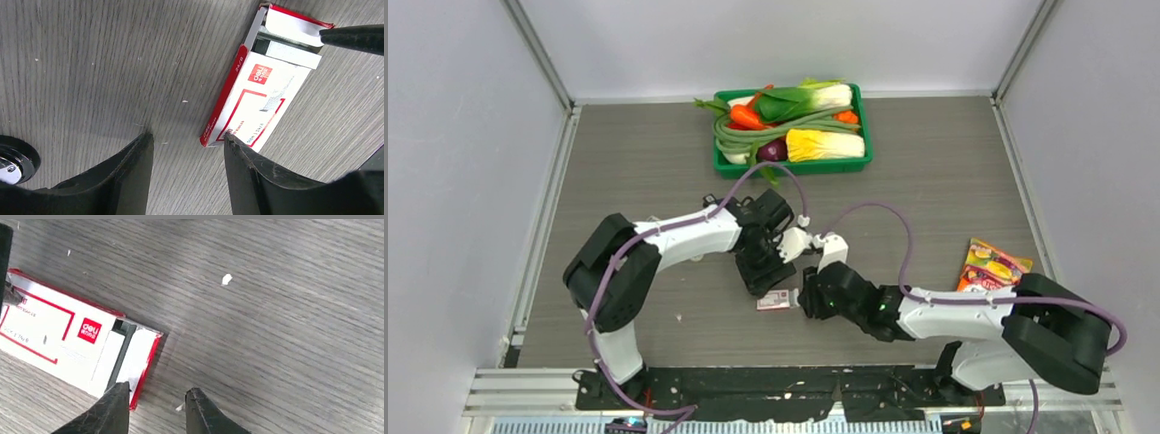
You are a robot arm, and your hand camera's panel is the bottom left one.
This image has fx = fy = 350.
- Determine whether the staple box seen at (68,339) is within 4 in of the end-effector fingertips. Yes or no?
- yes
